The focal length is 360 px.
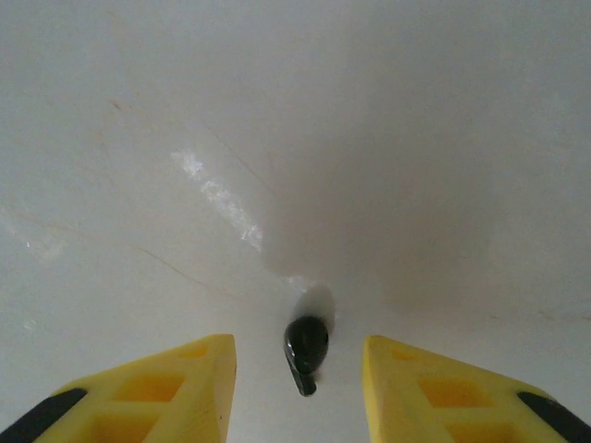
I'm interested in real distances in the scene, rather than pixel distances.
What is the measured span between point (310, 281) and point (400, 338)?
0.031 m

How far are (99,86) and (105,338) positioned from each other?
0.096 metres

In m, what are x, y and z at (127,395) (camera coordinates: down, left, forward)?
(0.033, 0.031, 0.067)

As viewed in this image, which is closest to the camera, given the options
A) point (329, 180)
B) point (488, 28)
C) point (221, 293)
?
point (488, 28)

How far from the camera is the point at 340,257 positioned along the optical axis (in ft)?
0.328

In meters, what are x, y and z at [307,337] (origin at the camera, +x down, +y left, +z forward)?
(0.034, -0.004, 0.104)

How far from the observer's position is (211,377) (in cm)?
7.0

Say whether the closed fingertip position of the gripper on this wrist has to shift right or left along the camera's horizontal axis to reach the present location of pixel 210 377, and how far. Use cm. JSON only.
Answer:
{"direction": "left", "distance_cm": 1.7}

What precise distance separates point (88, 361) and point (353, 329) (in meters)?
0.115

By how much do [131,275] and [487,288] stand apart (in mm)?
110

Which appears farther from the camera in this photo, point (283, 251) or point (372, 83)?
point (283, 251)

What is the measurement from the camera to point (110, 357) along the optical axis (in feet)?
0.478

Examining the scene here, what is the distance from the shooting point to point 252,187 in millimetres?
98

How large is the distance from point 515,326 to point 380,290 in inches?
1.42

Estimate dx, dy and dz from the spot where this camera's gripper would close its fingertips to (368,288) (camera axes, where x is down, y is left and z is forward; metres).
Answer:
(-0.015, -0.020, 0.008)

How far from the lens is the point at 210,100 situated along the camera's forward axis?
0.300 feet

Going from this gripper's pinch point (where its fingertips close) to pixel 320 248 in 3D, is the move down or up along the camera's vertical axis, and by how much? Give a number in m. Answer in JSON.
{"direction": "up", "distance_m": 0.026}

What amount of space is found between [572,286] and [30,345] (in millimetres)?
200

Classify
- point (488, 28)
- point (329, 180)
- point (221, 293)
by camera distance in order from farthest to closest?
point (221, 293) → point (329, 180) → point (488, 28)

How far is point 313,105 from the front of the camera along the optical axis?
86 millimetres

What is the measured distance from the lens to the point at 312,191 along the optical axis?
0.309ft

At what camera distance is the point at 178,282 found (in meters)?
0.119

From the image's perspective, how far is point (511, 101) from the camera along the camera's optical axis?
7.5 centimetres

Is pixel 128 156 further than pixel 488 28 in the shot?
Yes

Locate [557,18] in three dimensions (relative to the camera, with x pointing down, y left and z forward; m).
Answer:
(-0.038, -0.050, 0.068)

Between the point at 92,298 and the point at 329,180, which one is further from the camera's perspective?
the point at 92,298

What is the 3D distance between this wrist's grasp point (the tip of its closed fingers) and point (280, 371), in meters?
0.036
